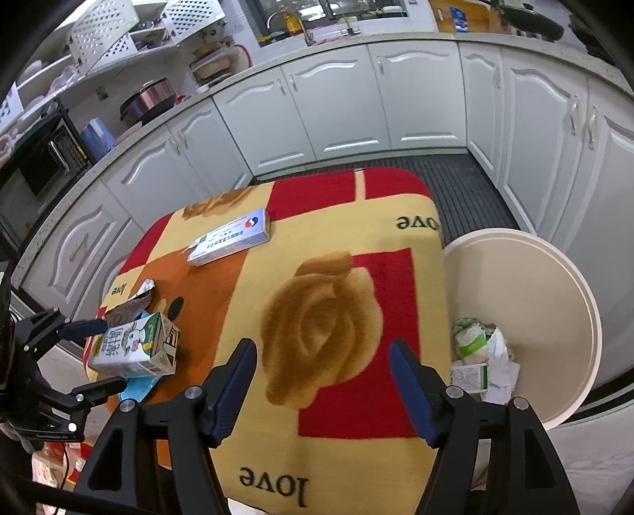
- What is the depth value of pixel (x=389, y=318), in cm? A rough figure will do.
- From where the picture was taken, pixel (x=389, y=318) is about 18 cm away.
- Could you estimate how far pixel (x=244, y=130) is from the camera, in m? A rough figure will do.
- In this image, the depth of pixel (x=244, y=130) is roughly 1.23 m.
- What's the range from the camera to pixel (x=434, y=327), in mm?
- The depth of pixel (x=434, y=327) is 168 mm.
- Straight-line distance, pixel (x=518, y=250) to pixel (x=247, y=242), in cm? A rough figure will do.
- Between pixel (x=518, y=250) and pixel (x=247, y=242), the distance is 37 cm.
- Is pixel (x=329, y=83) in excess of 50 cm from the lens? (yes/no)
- yes
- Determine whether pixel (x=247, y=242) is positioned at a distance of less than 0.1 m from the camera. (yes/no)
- no
